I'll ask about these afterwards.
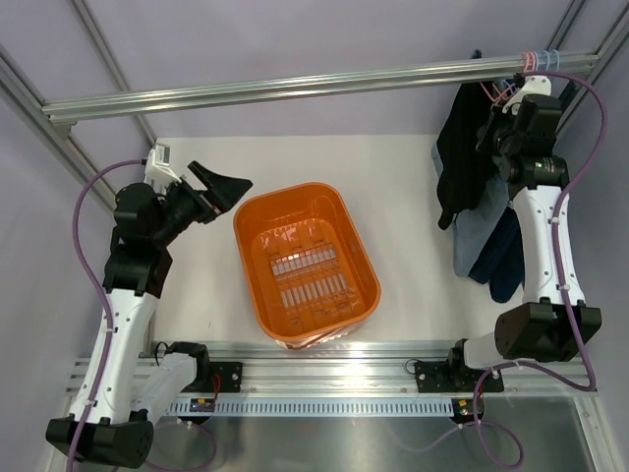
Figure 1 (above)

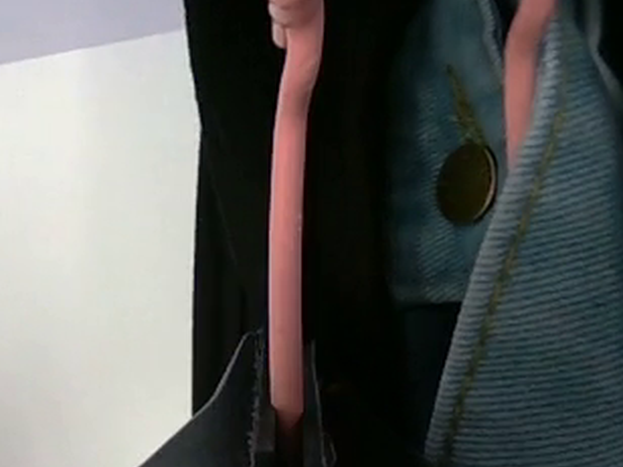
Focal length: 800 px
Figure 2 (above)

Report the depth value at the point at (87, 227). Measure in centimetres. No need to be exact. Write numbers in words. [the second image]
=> Fifty-six centimetres
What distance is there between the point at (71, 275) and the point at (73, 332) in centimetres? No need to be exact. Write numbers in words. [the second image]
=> Four centimetres
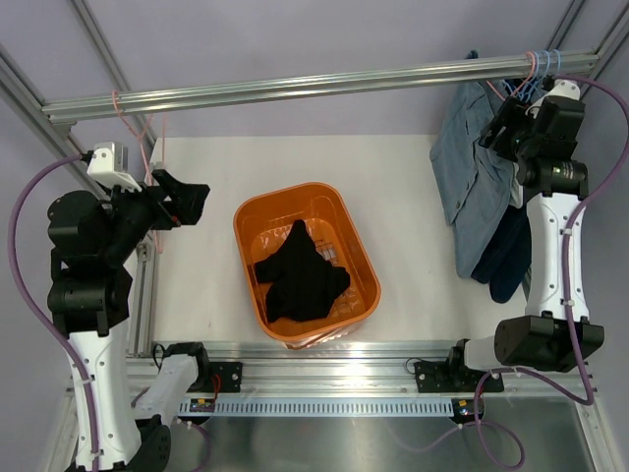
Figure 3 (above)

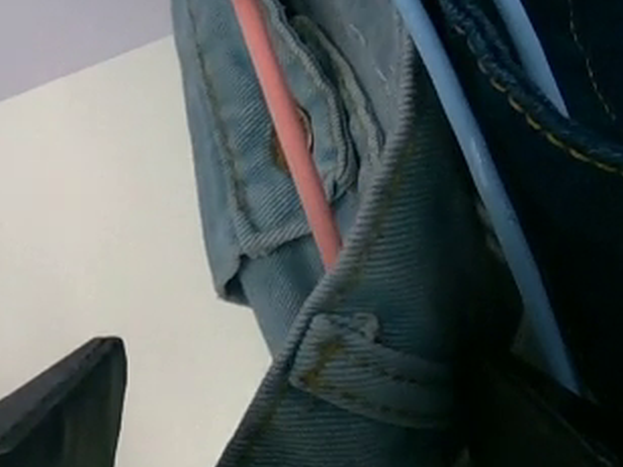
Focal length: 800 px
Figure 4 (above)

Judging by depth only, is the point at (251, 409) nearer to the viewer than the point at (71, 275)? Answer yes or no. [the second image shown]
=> Yes
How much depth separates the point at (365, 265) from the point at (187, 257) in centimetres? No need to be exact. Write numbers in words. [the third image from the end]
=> Thirty-nine centimetres
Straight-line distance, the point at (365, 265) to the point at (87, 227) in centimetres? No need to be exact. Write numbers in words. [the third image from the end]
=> Forty-four centimetres
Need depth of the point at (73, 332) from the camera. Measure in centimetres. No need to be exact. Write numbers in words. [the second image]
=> Fifty-three centimetres
